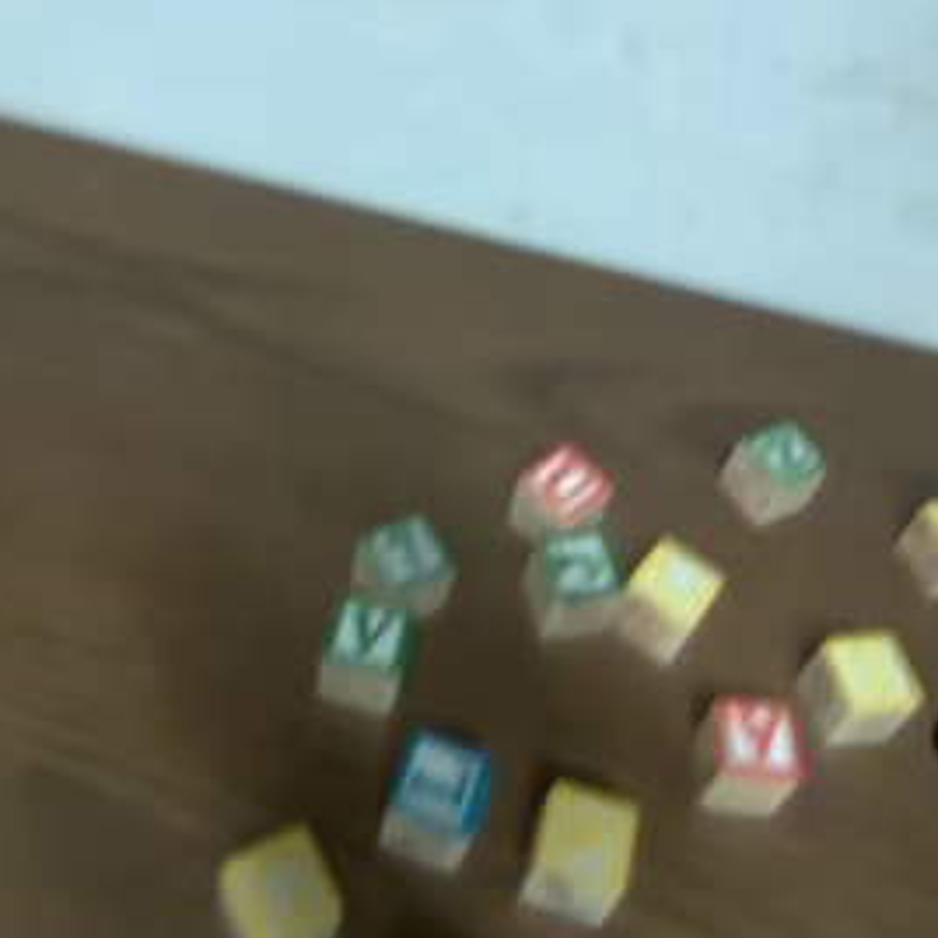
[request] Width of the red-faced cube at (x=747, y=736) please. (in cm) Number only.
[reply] 3.7
